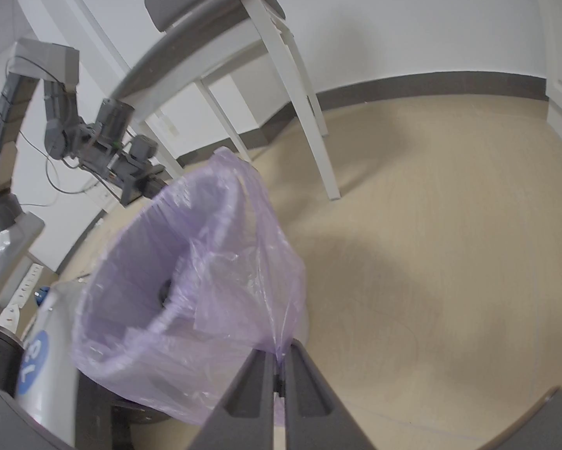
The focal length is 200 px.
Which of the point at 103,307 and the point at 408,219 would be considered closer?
the point at 103,307

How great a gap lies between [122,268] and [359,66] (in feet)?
3.241

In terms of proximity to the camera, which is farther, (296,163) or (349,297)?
(296,163)

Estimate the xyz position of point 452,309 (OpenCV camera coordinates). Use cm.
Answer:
(23.3, 11.1, 20.9)

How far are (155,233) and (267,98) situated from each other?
2.731ft

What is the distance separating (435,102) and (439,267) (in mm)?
686

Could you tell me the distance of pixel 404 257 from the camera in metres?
0.293

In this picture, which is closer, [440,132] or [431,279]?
[431,279]

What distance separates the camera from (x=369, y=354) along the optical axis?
22.4 cm

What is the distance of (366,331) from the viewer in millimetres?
247

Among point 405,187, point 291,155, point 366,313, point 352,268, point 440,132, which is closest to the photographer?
point 366,313

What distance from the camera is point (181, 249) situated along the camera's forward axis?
0.271 metres

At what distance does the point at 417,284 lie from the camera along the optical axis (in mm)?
256

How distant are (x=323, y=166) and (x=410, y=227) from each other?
202 mm

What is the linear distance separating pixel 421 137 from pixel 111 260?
72.0cm

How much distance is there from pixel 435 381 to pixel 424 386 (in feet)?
0.046

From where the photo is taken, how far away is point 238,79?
706mm

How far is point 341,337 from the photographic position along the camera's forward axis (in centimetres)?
25.6

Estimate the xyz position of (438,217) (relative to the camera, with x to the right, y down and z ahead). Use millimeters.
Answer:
(282, -16, 307)

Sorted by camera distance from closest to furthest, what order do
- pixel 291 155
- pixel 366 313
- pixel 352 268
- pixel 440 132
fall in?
pixel 366 313 → pixel 352 268 → pixel 440 132 → pixel 291 155

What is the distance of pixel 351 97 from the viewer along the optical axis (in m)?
0.788

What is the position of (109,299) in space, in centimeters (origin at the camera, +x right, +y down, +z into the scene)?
(-19.6, 8.2, 17.6)

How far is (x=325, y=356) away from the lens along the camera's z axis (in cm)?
24.7
